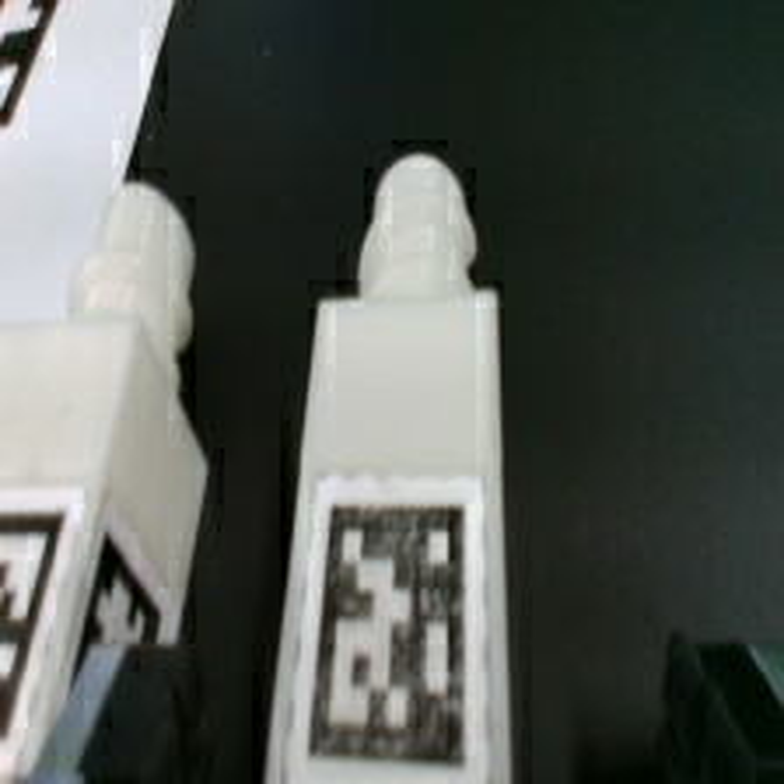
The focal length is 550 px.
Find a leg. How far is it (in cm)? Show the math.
Location: (393, 456)
Endpoints: (302, 469), (498, 469)
Span in the image = 498 − 302 = 196 px
Actual span ≈ 2.8 cm
Depth = focal length × actual span ÷ span in the image = 550 × 2.8 ÷ 196 = 7.9 cm
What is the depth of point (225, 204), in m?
0.148
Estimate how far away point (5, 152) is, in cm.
16.6
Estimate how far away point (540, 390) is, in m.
0.118
